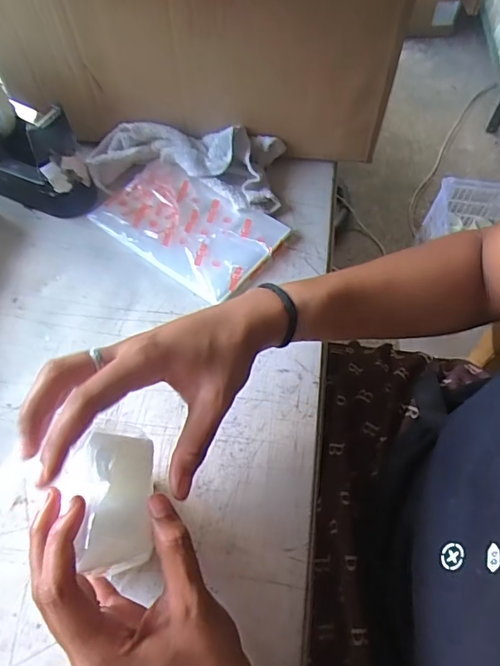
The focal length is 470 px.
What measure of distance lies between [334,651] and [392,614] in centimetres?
7.2

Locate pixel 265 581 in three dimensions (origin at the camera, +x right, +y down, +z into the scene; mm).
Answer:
(11, 177, 334)

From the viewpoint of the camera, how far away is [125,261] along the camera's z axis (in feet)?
1.597

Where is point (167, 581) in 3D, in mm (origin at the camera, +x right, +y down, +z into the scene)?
(-44, 133, 254)

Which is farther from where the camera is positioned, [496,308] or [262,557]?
[496,308]

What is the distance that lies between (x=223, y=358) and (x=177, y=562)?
11.5 centimetres

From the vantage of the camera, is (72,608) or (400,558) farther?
(400,558)

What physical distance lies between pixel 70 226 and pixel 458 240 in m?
0.384

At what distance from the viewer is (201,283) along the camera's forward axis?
459 mm

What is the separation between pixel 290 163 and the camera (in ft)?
1.787

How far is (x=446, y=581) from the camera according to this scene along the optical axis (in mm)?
299

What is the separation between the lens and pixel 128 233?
486 mm

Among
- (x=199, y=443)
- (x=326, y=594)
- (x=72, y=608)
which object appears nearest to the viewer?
(x=72, y=608)

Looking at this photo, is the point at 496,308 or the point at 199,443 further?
the point at 496,308

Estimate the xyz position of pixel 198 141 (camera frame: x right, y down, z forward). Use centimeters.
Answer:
(-5.6, -20.9, 52.0)

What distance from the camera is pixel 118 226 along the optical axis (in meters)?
0.492

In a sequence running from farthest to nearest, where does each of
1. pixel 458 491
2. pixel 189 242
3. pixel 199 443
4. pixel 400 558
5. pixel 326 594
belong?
1. pixel 189 242
2. pixel 326 594
3. pixel 400 558
4. pixel 458 491
5. pixel 199 443

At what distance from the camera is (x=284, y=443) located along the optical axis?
38.3 cm

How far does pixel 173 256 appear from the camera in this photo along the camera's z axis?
0.473m

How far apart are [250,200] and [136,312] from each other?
167mm

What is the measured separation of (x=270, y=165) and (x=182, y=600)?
0.448 metres

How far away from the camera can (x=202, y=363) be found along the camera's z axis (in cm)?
28.4

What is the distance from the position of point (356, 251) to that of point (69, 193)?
1.135 m
